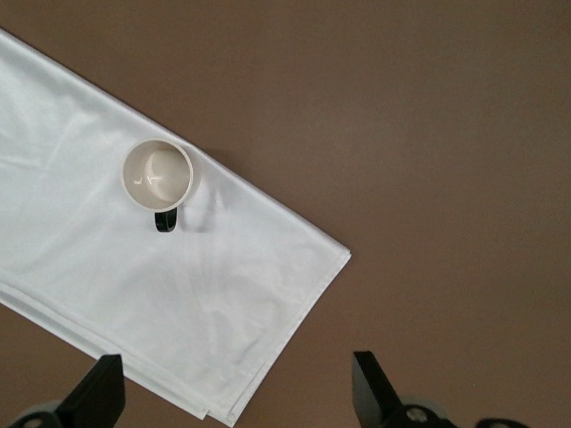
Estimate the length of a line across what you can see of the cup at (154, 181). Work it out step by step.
True span ≈ 10.0 cm
Opposite edges: (123, 169), (187, 195)
Apparent span = √((187 − 123)² + (195 − 169)²) = 69 px
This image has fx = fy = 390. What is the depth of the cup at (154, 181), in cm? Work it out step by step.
Distance = focal length × true span ÷ apparent span = 390 × 10.0 ÷ 69 = 56.5 cm
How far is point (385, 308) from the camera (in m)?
0.597
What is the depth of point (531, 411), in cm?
61.3
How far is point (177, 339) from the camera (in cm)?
60.2
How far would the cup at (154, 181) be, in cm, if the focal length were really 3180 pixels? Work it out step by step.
Distance = focal length × true span ÷ apparent span = 3180 × 10.0 ÷ 69 = 460.9 cm
